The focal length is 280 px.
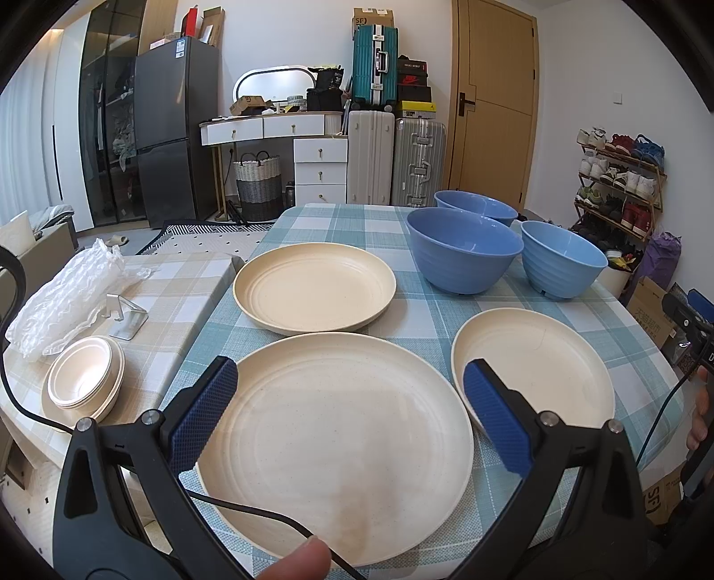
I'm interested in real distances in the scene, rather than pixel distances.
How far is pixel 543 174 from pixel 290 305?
3.221 m

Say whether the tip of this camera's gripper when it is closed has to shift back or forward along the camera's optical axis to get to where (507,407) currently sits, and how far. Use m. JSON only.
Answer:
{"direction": "back", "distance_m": 0.060}

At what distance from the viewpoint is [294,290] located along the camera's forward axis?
402mm

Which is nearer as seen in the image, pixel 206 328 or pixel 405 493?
pixel 405 493

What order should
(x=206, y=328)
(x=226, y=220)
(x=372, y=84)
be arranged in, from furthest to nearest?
(x=226, y=220)
(x=372, y=84)
(x=206, y=328)

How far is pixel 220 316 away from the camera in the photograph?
348 millimetres

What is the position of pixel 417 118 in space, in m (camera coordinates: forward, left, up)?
(1.841, -0.522, 1.276)

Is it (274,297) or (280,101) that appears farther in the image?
(280,101)

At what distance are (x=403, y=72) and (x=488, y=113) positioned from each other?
3.645ft

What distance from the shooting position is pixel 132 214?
6.959 feet

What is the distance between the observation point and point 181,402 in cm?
7.0

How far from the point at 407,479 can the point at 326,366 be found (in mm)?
138

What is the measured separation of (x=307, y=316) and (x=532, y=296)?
386 mm

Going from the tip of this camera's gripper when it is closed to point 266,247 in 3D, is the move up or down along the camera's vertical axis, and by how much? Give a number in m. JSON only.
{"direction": "up", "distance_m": 0.100}

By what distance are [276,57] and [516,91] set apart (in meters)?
2.455

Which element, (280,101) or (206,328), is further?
(280,101)

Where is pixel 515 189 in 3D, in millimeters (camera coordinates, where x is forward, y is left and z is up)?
(2615, -1883, 1043)

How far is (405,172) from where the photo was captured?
196.5 cm

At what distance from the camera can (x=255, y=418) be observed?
8.46 inches

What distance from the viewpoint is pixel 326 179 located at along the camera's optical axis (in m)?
1.977

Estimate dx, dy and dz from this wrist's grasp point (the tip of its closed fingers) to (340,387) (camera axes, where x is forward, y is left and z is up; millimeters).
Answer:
(120, 10, -69)

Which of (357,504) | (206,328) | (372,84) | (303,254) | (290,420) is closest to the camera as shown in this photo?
(357,504)

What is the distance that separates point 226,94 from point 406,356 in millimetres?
2807

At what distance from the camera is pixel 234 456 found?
0.175 m

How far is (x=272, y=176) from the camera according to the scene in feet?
6.778

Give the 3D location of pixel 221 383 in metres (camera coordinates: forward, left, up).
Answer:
(0.091, 0.049, -0.039)

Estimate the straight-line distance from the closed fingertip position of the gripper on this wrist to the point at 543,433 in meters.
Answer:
0.094
